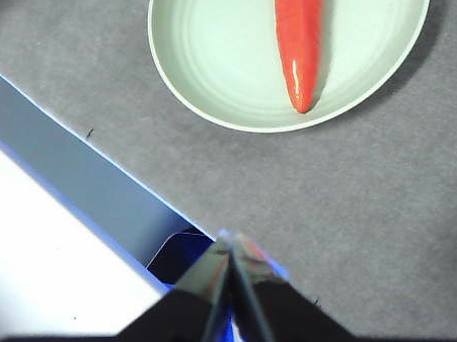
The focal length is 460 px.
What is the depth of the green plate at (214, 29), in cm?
32.4
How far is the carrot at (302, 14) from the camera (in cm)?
31.3
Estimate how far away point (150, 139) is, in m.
0.356
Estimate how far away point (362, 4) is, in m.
0.324
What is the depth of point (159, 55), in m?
0.342
